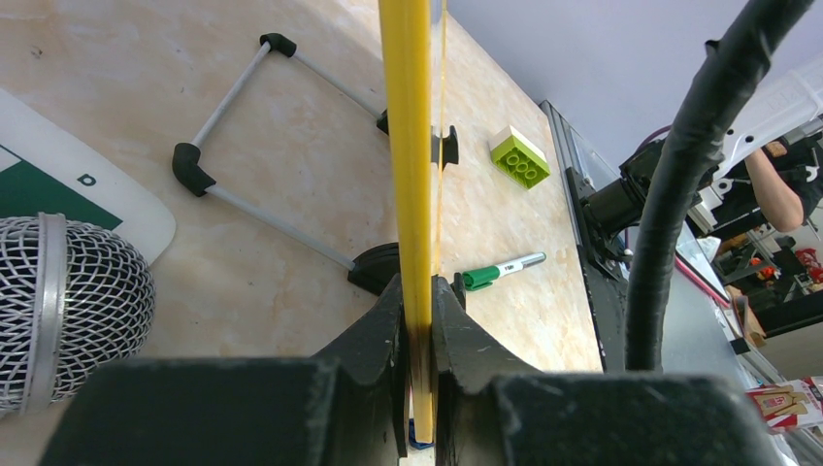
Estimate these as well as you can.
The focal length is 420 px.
(1) Align with the marker at (478, 277): left or right? Return JSON.
Solution: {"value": "right"}
(2) Quick check: fingertips to the marker at (478, 277), along the approach axis, how far, in mm? No need to be exact. Return JSON.
Solution: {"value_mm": 89}
